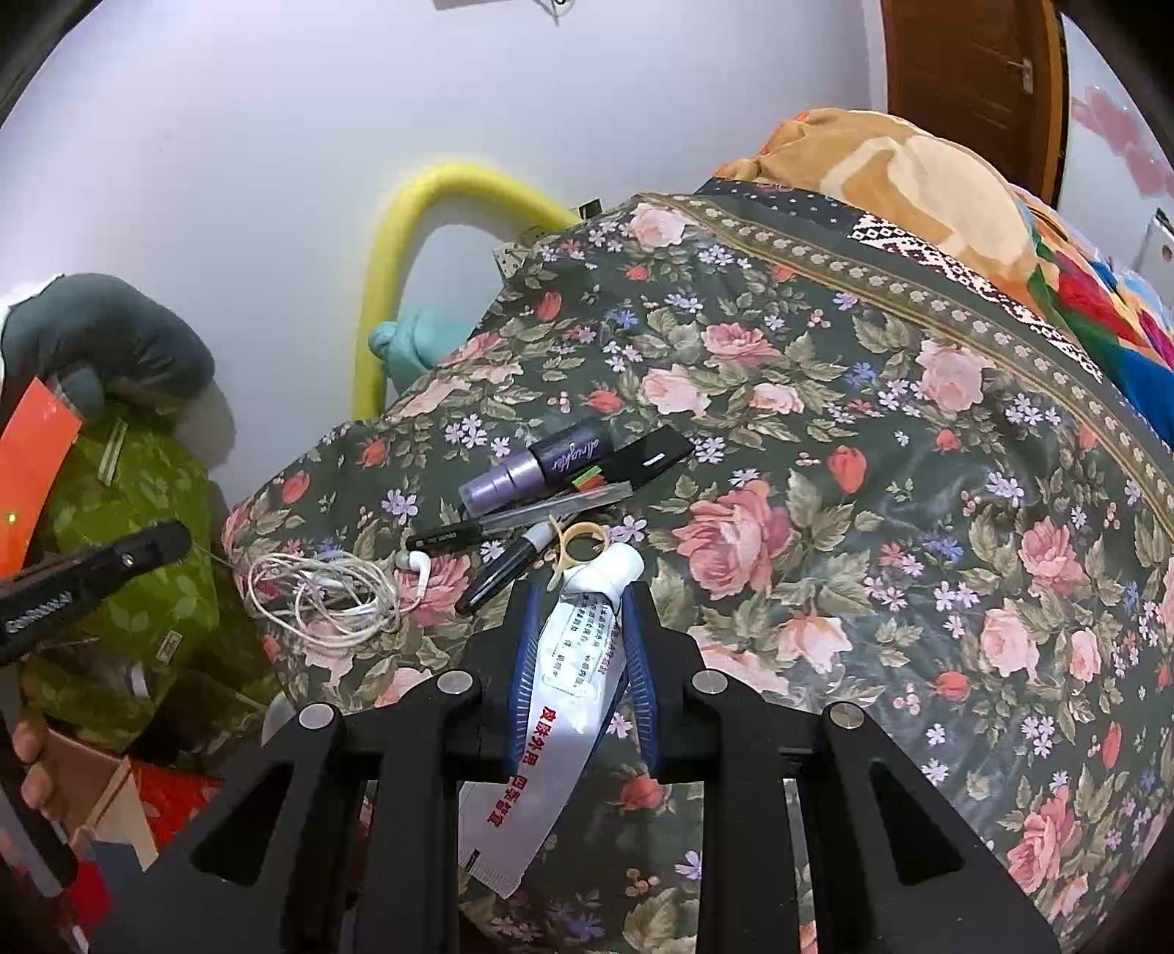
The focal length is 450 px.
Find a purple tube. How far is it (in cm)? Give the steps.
Pixel: (544, 468)
Endpoints: (466, 507), (609, 433)
Apparent size = sqrt((609 - 466)^2 + (507 - 433)^2) = 161 px
Real size: about 8.7 cm
Distance from the camera = focal length * real size / apparent size = 450 * 8.7 / 161 = 24.3 cm
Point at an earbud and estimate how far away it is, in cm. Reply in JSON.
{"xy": [417, 561], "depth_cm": 24.0}
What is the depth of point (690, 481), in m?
0.238
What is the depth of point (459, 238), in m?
0.839
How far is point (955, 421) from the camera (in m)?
0.217
